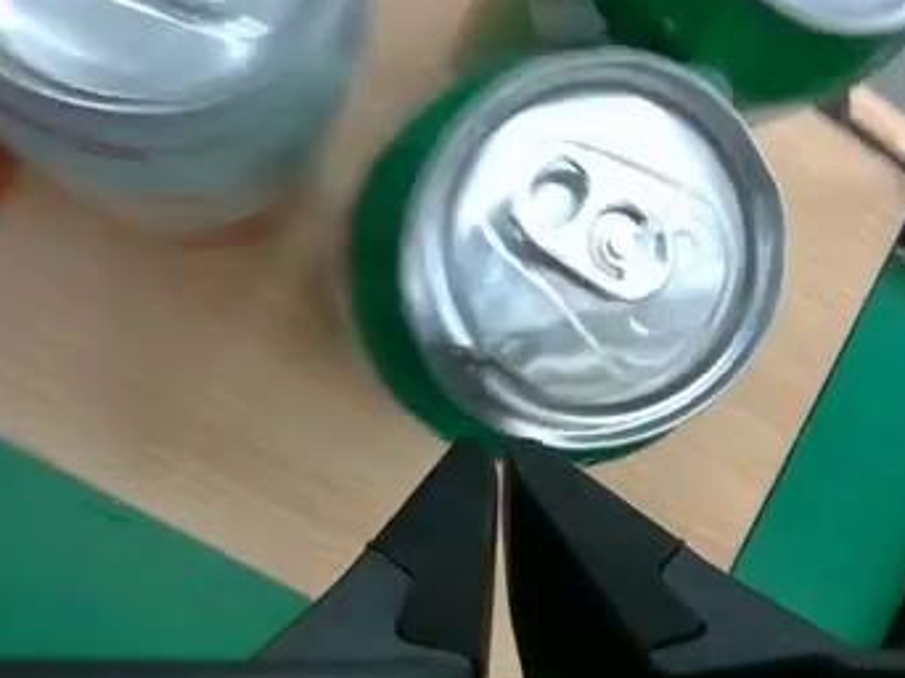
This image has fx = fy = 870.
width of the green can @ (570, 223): 65 millimetres
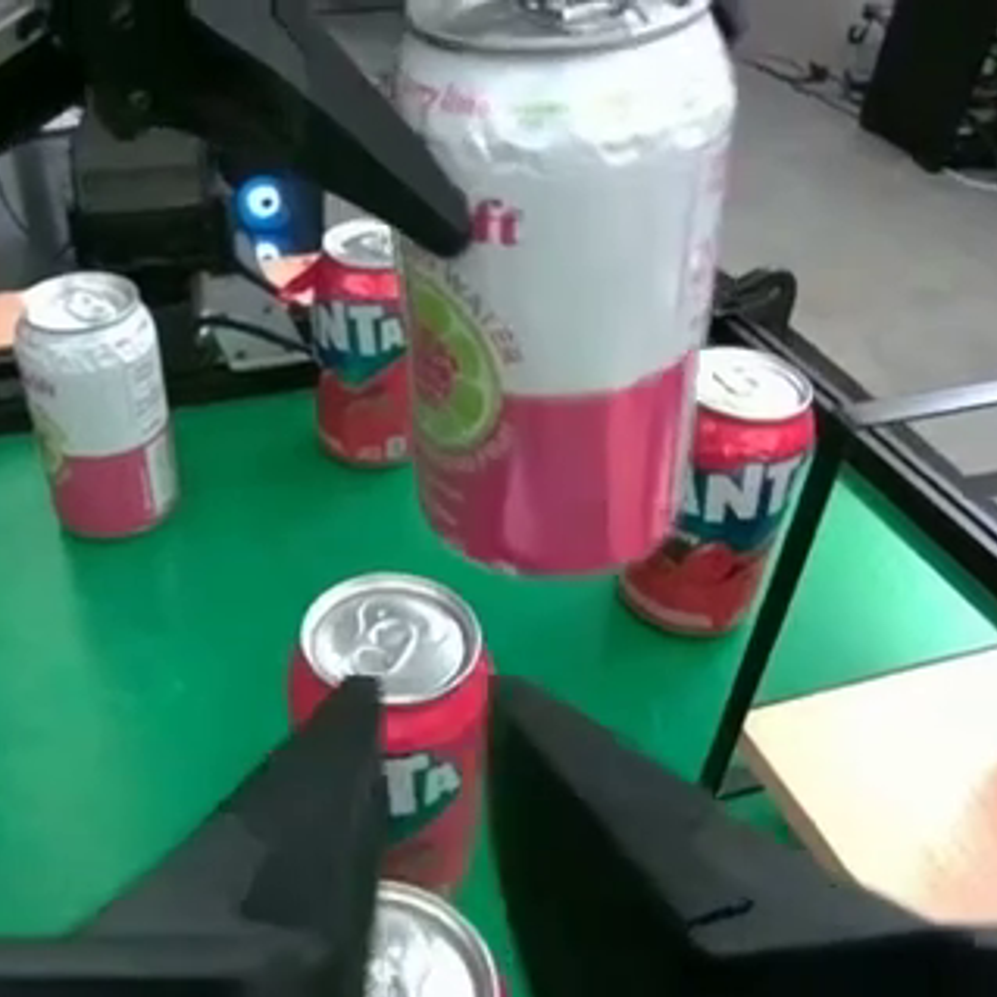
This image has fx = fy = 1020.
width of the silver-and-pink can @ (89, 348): 63 millimetres
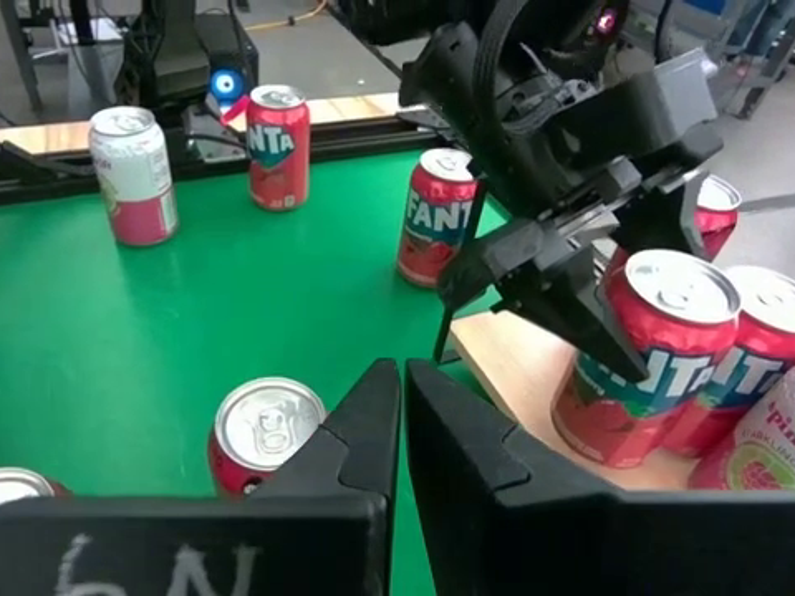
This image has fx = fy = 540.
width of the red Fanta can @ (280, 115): 61 millimetres
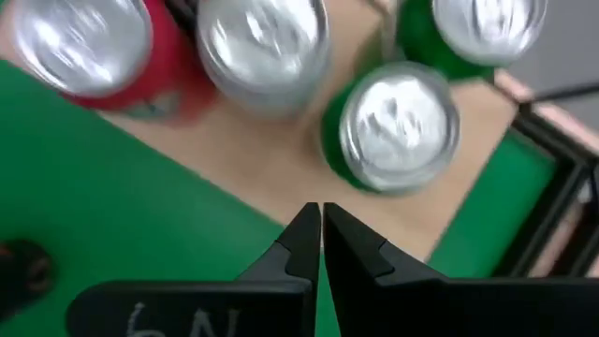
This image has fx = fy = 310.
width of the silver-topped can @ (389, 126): 63 millimetres
